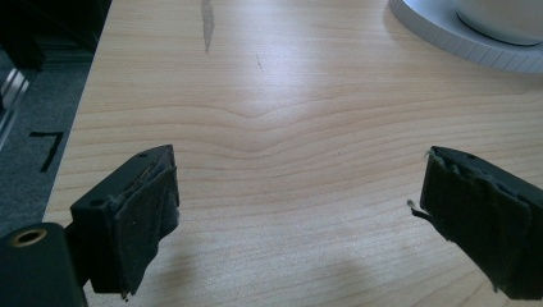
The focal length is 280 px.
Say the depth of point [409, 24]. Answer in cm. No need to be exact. about 25 cm
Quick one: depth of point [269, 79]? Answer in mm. about 182 mm
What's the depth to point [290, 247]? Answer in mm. about 114 mm
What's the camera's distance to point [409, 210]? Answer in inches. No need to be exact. about 5 in
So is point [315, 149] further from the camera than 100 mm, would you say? yes
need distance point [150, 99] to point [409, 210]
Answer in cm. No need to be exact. about 15 cm
